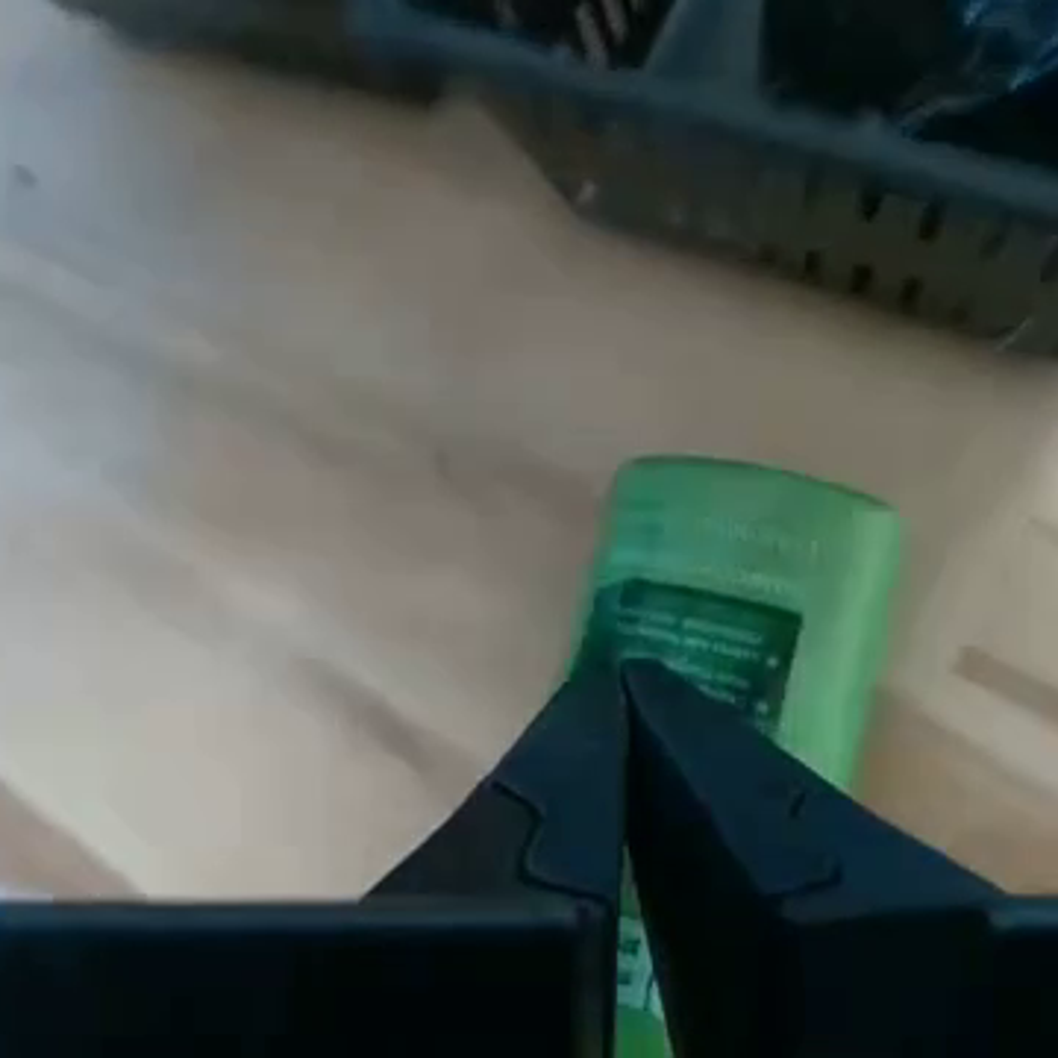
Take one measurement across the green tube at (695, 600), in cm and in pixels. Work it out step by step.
True size: about 3.6 cm
Endpoints: (591, 575), (882, 645)
Apparent size = sqrt((882 - 591)^2 + (645 - 575)^2) = 299 px
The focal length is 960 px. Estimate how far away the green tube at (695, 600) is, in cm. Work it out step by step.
Distance = focal length * true size / apparent size = 960 * 3.6 / 299 = 11.6 cm
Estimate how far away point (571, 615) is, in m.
0.140
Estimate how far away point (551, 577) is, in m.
0.142
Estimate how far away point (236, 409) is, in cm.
16.0
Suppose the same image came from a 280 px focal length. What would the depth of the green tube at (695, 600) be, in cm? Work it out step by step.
Distance = focal length * true size / apparent size = 280 * 3.6 / 299 = 3.4 cm
